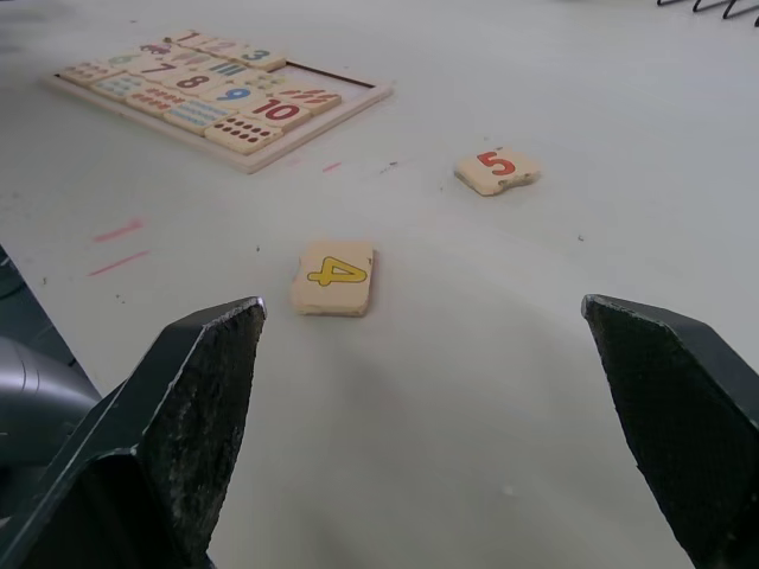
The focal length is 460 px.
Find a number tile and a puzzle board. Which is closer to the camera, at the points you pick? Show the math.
Number tile: at (333, 281), depth: about 16.2 cm
Puzzle board: at (180, 88), depth: about 28.7 cm
Comparison: 16.2 < 28.7
Closer to the camera: number tile
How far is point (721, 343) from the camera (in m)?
0.069
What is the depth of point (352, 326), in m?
0.153
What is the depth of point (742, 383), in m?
0.062
